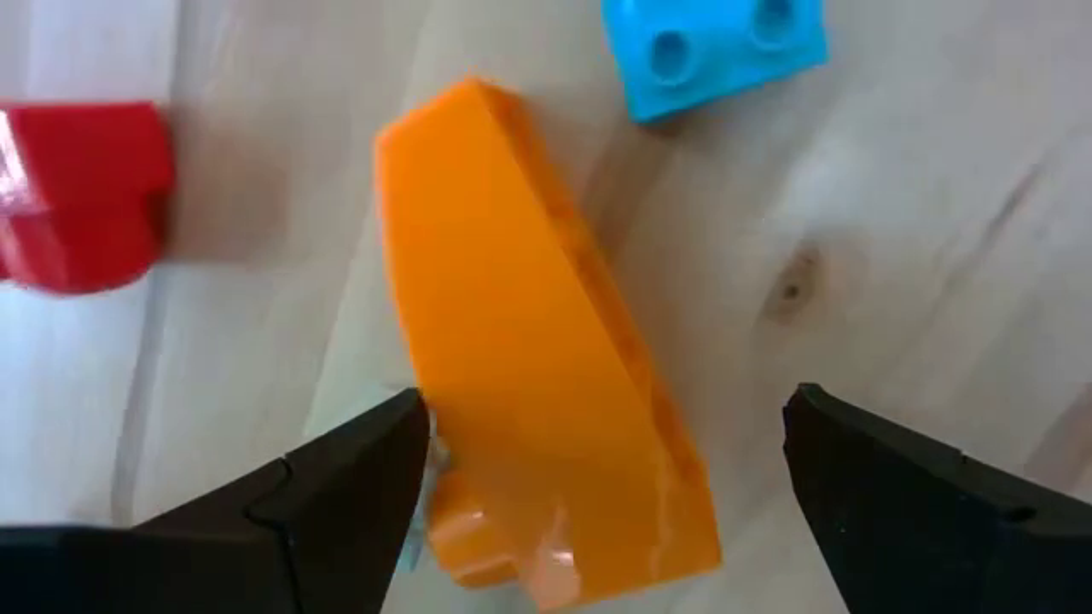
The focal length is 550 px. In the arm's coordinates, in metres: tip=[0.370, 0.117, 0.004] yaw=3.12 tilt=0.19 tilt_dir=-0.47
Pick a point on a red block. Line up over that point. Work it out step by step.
Red block: pixel (77, 188)
Spot straight below the gripper: (601, 408)
Gap right in the picture ≈ -0.102 m
Gap up in the picture ≈ 0.043 m
Picture right, in the arm's axes = (cos(yaw), sin(yaw)) = (cos(3.12), sin(3.12)) = (-1.000, 0.022)
Picture up, in the arm's axes = (-sin(yaw), cos(yaw)) = (-0.022, -1.000)
Move = gap right * picture right + gap up * picture up = -0.102 * (-1.000, 0.022) + 0.043 * (-0.022, -1.000) = (0.101, -0.045) m
New position = tip + move = (0.370, 0.117) + (0.101, -0.045) = (0.471, 0.072) m
Length of the move = sqrt(0.101^2 + (-0.045)^2) = 0.111 m
Lined up already (within 0.02 m)? 0.111 >= 0.02, so no
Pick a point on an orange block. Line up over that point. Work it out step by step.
Orange block: pixel (538, 425)
Spot straight below the gripper: (601, 408)
Gap right in the picture ≈ -0.009 m
Gap up in the picture ≈ 0.004 m
Picture right, in the arm's axes = (cos(yaw), sin(yaw)) = (cos(3.12), sin(3.12)) = (-1.000, 0.022)
Picture up, in the arm's axes = (-sin(yaw), cos(yaw)) = (-0.022, -1.000)
Move = gap right * picture right + gap up * picture up = -0.009 * (-1.000, 0.022) + 0.004 * (-0.022, -1.000) = (0.009, -0.004) m
New position = tip + move = (0.370, 0.117) + (0.009, -0.004) = (0.379, 0.113) m
Length of the move = sqrt(0.009^2 + (-0.004)^2) = 0.010 m
Lined up already (within 0.02 m)? 0.010 < 0.02, so yes
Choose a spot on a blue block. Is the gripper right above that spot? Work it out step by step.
Blue block: pixel (717, 50)
Spot straight below the gripper: (601, 408)
Gap right in the picture ≈ 0.018 m
Gap up in the picture ≈ 0.064 m
Picture right, in the arm's axes = (cos(yaw), sin(yaw)) = (cos(3.12), sin(3.12)) = (-1.000, 0.022)
Picture up, in the arm's axes = (-sin(yaw), cos(yaw)) = (-0.022, -1.000)
Move = gap right * picture right + gap up * picture up = 0.018 * (-1.000, 0.022) + 0.064 * (-0.022, -1.000) = (-0.019, -0.064) m
New position = tip + move = (0.370, 0.117) + (-0.019, -0.064) = (0.351, 0.053) m
Length of the move = sqrt((-0.019)^2 + (-0.064)^2) = 0.067 m
Lined up (within 0.02 m)? 0.067 >= 0.02, so no
